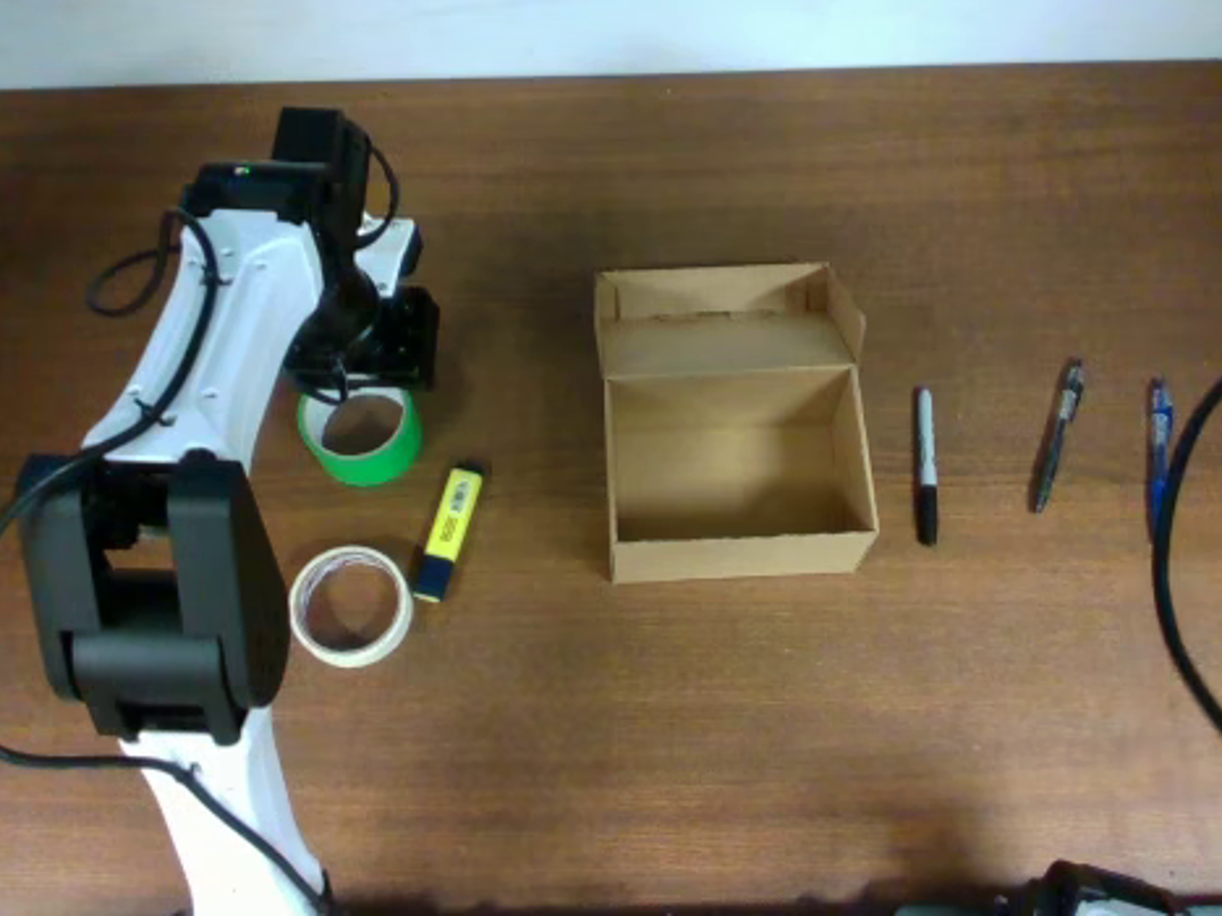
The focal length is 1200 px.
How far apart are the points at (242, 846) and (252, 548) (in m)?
0.18
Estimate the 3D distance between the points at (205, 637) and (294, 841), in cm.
21.2
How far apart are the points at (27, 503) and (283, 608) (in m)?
0.12
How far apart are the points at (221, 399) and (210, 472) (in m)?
0.05
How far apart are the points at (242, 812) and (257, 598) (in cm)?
13.5
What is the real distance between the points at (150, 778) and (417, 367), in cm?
32.3
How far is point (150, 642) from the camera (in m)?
0.53
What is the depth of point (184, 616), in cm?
51.4
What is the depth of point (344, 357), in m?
0.79
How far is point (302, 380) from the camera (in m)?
0.84
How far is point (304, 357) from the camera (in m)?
0.82
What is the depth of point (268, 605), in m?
0.55
